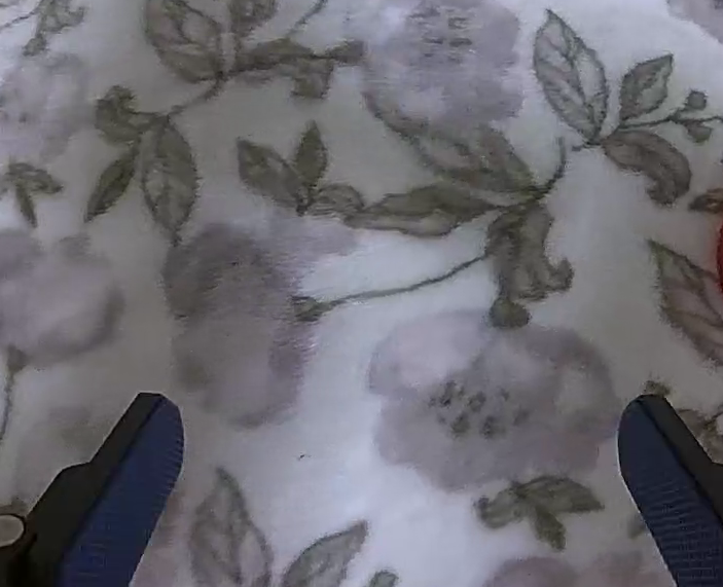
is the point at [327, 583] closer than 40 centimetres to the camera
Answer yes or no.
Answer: Yes
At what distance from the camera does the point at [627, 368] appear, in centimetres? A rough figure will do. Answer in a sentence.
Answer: The camera's distance to the point at [627, 368] comes out to 19 centimetres.
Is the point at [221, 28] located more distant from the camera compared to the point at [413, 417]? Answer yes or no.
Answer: Yes
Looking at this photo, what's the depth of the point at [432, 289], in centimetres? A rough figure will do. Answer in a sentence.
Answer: In camera coordinates, the point at [432, 289] has a depth of 20 centimetres.
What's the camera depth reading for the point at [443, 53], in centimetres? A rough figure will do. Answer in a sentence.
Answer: The photo places the point at [443, 53] at a depth of 21 centimetres.
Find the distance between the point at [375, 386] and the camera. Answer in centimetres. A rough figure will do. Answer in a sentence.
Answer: The depth at the point at [375, 386] is 19 centimetres.
